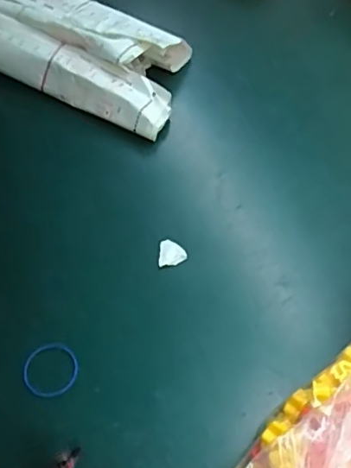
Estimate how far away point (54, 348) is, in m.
0.44
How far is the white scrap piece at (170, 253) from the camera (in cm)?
50.2
